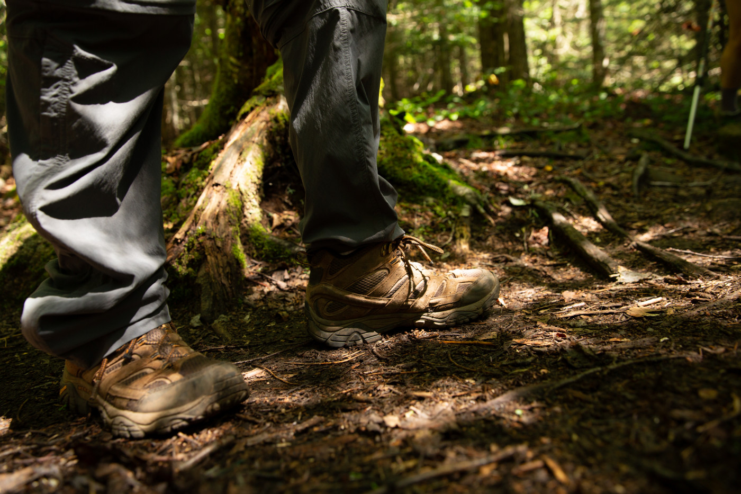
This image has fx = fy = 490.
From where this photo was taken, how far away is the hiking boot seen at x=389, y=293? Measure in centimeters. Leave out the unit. 77
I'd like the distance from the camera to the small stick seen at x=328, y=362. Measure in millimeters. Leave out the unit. 709
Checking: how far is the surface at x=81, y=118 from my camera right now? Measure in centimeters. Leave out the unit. 55
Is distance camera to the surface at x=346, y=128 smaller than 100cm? Yes.
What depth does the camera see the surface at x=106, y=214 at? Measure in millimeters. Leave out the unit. 585
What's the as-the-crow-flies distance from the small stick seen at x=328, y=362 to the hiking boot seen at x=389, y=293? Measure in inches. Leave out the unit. 6
